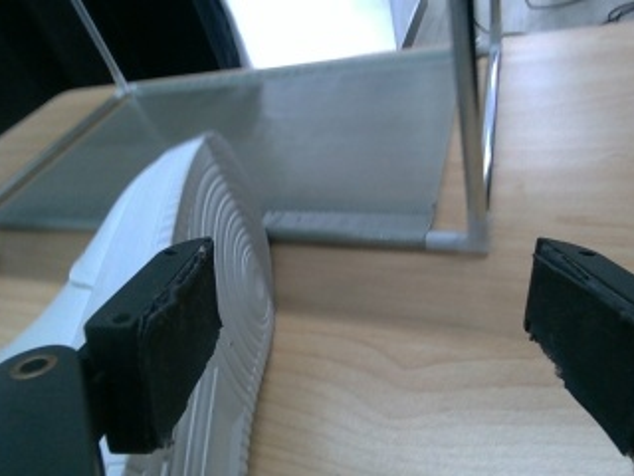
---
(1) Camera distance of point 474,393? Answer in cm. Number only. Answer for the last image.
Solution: 19.1
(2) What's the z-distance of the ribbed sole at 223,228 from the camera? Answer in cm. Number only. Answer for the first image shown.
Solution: 20.2
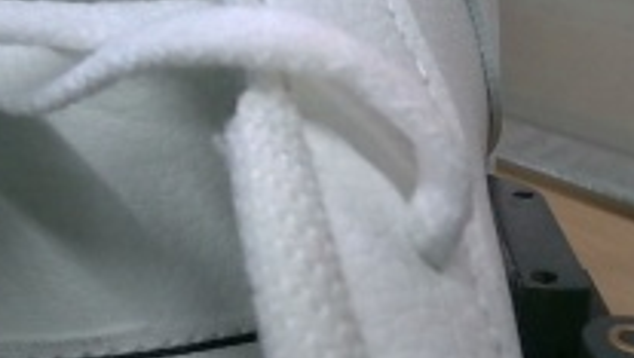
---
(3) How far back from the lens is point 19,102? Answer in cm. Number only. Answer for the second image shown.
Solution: 8.0
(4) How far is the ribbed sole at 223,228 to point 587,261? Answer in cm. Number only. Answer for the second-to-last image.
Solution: 15.5
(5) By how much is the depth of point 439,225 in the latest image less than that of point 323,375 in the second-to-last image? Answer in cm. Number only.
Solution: 15.4
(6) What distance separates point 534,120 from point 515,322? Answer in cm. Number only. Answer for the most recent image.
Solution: 28.2
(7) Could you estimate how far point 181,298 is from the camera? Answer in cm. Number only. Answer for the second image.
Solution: 8.9
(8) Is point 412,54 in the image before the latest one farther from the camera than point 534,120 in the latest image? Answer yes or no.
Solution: yes
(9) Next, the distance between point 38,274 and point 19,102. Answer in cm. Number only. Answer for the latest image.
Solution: 2.3
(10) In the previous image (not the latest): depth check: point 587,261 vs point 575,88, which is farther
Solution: point 575,88
